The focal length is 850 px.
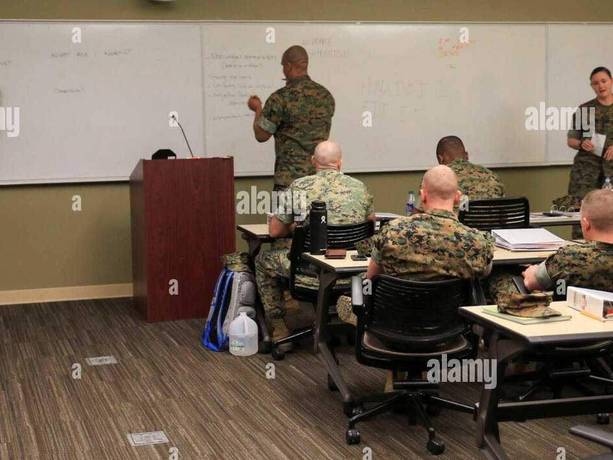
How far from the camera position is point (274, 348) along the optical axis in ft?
16.4

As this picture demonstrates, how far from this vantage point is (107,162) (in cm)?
655

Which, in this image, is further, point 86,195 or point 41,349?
point 86,195

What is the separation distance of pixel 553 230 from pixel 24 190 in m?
4.54

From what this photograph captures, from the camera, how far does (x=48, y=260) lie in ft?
21.5

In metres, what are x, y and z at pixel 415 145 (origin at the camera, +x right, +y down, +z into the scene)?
(0.93, -0.72, 7.30)

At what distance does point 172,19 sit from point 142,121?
0.83m

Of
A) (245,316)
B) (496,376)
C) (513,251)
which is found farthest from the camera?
(245,316)

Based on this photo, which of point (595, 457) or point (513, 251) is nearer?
point (595, 457)

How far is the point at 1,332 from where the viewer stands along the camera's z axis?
18.3ft

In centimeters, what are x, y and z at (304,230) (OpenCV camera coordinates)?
(-1, 0, 464)

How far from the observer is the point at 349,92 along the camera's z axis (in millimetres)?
7068

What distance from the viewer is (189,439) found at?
3.66 meters

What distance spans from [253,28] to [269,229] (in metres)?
2.65

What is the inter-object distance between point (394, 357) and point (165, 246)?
272cm

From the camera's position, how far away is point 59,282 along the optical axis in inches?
260

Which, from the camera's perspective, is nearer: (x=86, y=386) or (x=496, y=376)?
(x=496, y=376)

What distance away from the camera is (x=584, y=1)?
25.2ft

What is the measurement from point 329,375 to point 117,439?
115 centimetres

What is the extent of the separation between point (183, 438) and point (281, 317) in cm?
163

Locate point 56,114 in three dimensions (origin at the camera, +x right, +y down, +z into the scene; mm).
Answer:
(-1894, -874, 6396)

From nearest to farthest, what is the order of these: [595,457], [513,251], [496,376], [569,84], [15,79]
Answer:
[595,457], [496,376], [513,251], [15,79], [569,84]

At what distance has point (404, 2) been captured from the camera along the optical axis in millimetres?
7189
